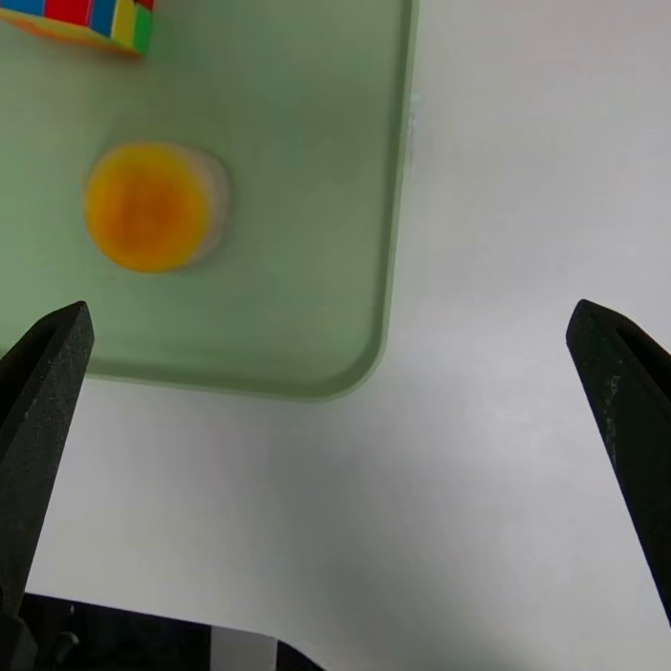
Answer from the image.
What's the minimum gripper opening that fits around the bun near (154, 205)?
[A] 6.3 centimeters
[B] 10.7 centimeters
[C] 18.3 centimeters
A

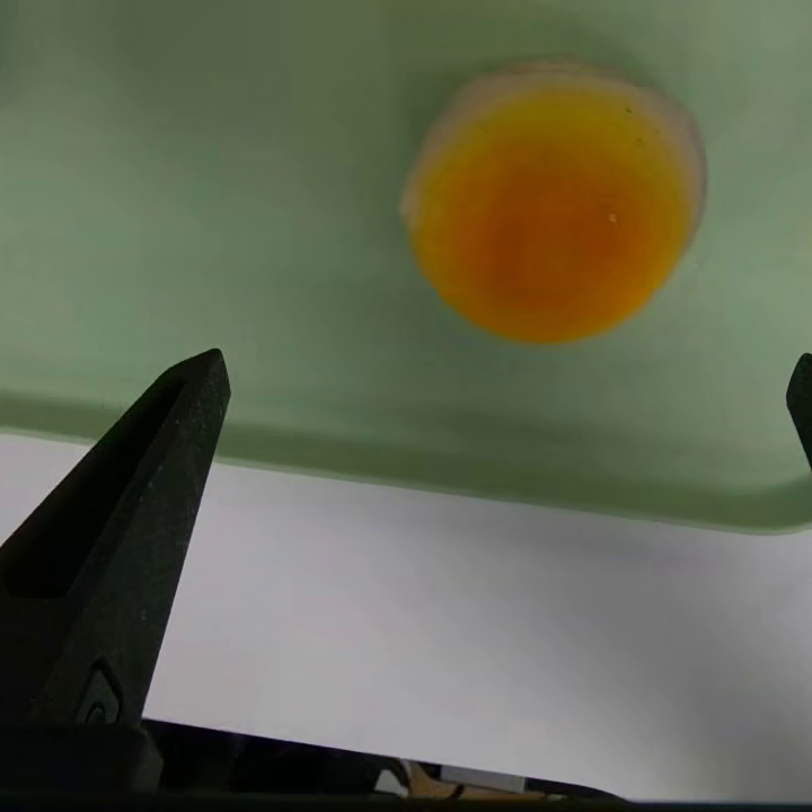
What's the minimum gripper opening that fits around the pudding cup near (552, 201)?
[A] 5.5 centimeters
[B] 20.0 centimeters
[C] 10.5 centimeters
A

